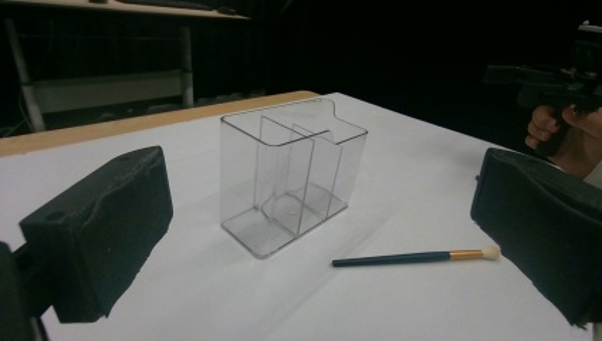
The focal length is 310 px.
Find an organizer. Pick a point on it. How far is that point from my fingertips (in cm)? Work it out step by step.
Where the fingertips would meet: at (314, 157), depth ≈ 10.8 cm
Organizer: at (293, 182), depth ≈ 23.1 cm
Forward = object depth − fingertip depth = 23.1 − 10.8 = 12.3 cm
Right of the fingertips ≈ -1.1 cm
Down from the fingertips ≈ 1.3 cm
Total distance = √(forward² + right² + down²) = √(12.3² + (-1.1)² + 1.3²) = 12.4 cm
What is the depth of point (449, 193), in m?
0.388
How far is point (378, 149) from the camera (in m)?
0.484
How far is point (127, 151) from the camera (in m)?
0.374
